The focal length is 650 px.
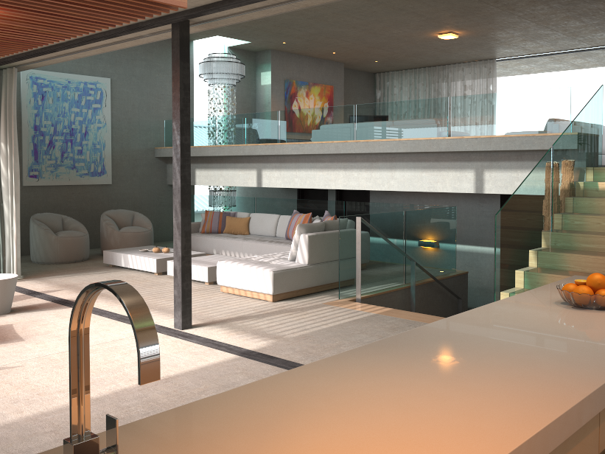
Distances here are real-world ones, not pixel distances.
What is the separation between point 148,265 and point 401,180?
3.93 metres

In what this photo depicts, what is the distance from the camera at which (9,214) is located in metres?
9.31

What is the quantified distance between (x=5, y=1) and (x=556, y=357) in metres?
4.49

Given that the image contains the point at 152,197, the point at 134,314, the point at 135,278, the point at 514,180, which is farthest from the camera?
the point at 152,197

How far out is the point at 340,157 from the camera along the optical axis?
34.3ft

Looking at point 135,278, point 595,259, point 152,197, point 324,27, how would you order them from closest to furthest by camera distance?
point 595,259 → point 135,278 → point 324,27 → point 152,197

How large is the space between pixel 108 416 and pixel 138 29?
5636 mm

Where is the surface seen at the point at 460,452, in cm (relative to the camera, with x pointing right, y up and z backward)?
(36, -51, -150)

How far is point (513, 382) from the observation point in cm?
198

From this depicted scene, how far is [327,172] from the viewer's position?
420 inches

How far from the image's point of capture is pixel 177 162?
6189 millimetres

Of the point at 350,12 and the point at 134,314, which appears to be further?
the point at 350,12

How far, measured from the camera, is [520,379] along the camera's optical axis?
2.00 m

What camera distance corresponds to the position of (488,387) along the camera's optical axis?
1.94 meters

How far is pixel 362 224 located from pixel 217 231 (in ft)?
13.5

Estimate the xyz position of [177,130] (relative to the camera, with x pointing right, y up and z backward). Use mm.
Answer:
(-1177, 918, -6149)

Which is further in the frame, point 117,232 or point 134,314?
point 117,232

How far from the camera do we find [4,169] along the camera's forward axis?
919cm

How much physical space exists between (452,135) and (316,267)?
276 centimetres

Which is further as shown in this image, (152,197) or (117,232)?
(152,197)

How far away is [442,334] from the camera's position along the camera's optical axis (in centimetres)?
255

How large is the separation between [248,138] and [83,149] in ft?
10.4

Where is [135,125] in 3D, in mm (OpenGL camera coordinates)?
(-3359, 2039, -13078)
